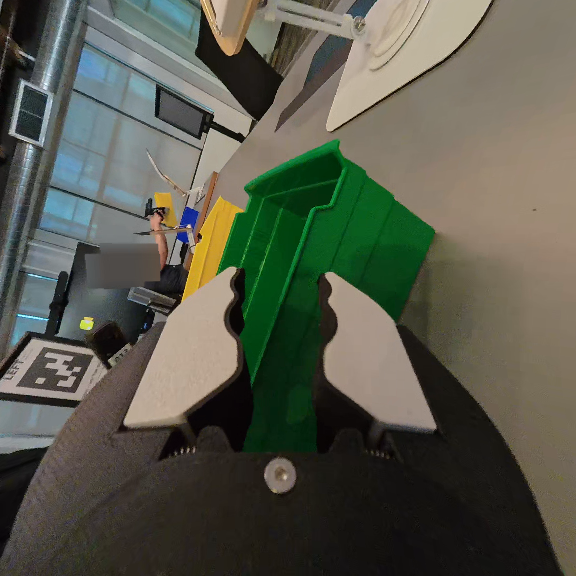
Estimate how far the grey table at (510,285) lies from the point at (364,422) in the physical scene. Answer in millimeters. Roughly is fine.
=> Around 132 mm.
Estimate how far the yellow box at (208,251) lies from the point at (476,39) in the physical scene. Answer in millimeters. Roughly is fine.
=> Around 486 mm.
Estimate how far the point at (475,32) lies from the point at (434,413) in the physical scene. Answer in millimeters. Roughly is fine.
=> Around 290 mm.
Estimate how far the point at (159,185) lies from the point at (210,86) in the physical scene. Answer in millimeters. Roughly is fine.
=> Around 1902 mm.
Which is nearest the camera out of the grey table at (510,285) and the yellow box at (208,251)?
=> The grey table.
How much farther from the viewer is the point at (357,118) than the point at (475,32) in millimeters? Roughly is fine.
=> Around 125 mm.
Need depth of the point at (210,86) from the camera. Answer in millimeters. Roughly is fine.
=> Around 4625 mm.
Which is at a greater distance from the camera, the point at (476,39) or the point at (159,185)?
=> The point at (159,185).
